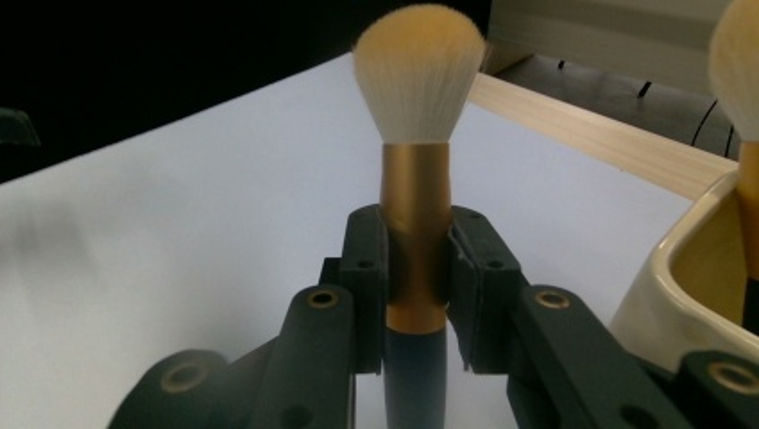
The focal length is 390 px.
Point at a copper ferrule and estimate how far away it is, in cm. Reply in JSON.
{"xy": [414, 199], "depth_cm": 8.0}
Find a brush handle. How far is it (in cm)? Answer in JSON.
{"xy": [414, 353], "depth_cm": 8.6}
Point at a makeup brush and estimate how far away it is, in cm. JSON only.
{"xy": [734, 49], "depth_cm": 11.8}
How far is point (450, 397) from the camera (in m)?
0.20
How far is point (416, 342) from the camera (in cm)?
8.6
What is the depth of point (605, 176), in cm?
30.5
